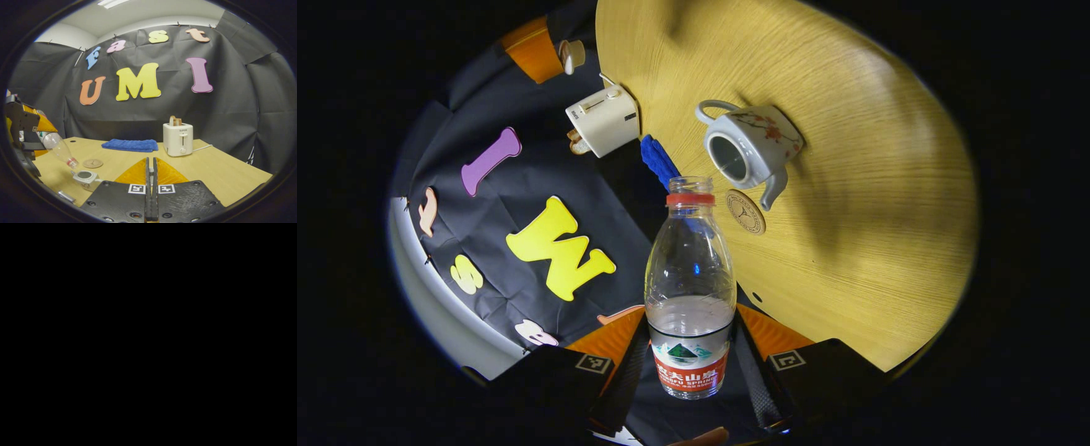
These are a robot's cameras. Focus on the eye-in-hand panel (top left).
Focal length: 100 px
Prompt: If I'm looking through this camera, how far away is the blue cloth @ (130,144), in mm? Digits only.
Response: 603

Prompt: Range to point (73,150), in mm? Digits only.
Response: 440

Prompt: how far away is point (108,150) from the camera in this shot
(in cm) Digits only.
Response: 51.6

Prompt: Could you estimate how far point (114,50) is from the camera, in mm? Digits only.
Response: 870

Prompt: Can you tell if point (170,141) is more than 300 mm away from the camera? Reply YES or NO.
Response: YES

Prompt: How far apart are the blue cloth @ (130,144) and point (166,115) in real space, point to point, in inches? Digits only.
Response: 12.8

